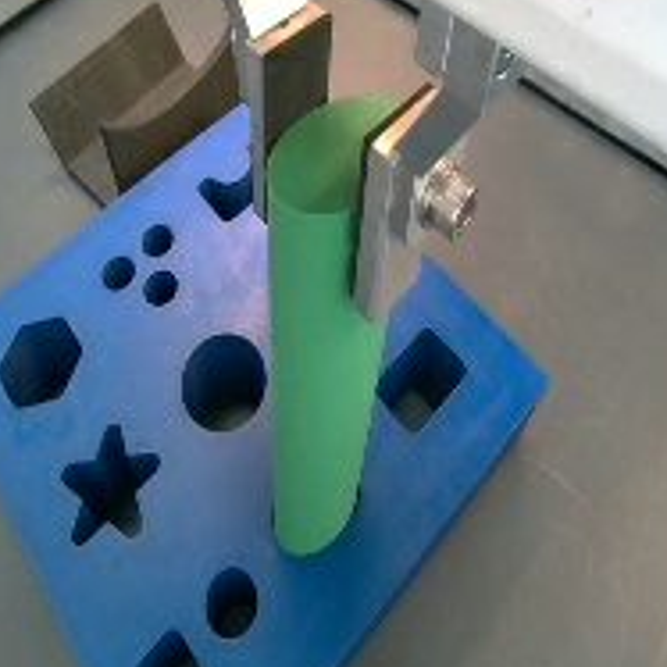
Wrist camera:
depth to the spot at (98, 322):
29.0 centimeters.
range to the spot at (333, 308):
15.5 centimeters.
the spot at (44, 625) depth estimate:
27.1 centimeters.
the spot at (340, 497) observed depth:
21.6 centimeters.
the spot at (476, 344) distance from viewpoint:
29.3 centimeters.
